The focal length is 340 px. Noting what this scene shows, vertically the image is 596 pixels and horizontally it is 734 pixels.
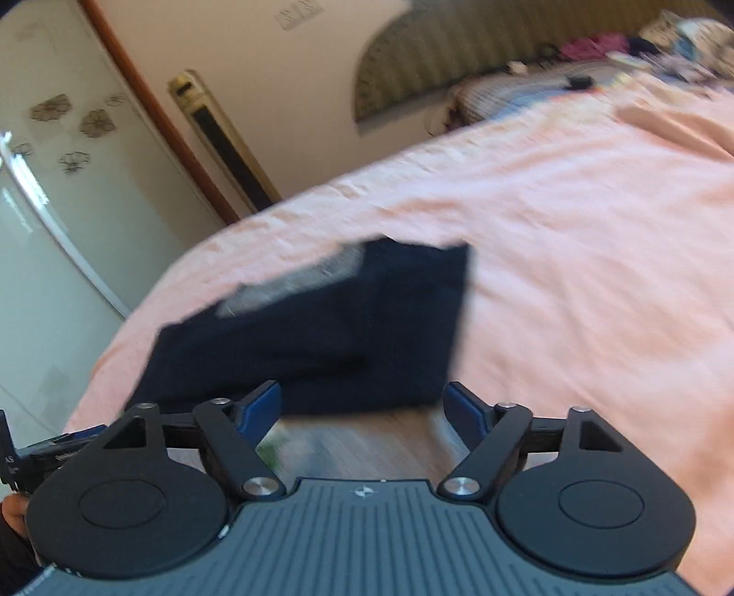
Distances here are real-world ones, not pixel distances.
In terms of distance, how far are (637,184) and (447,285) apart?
0.205 metres

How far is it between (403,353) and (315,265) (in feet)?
0.664

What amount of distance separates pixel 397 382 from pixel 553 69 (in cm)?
107.0

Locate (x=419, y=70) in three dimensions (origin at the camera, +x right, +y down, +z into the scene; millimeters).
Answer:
(206, -853, 1005)

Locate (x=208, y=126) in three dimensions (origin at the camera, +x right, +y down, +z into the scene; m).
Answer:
(-0.561, -0.660, 1.028)

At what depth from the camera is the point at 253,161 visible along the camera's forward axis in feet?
3.871

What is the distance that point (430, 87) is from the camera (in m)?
1.043

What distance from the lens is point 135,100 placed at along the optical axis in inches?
42.52

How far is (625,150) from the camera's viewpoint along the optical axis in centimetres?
25.3

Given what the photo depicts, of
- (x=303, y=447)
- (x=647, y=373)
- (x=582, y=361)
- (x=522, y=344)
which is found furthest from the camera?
(x=303, y=447)

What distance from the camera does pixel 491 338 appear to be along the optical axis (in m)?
0.198

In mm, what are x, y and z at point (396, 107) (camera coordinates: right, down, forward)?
(128, -757, 1136)

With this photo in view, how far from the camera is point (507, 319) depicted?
20.2 centimetres

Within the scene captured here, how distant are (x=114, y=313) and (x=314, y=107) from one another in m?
1.036

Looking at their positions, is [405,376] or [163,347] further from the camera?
[163,347]

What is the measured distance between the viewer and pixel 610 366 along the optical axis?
0.141 meters

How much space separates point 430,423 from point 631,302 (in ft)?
0.459

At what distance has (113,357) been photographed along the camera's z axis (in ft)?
1.794

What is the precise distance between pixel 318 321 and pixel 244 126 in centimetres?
130.7

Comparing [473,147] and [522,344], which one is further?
[473,147]

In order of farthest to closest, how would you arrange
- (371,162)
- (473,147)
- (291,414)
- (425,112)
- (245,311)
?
(371,162) > (425,112) > (473,147) > (245,311) > (291,414)

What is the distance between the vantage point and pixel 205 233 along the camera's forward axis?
1410 millimetres

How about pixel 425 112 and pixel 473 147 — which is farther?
pixel 425 112
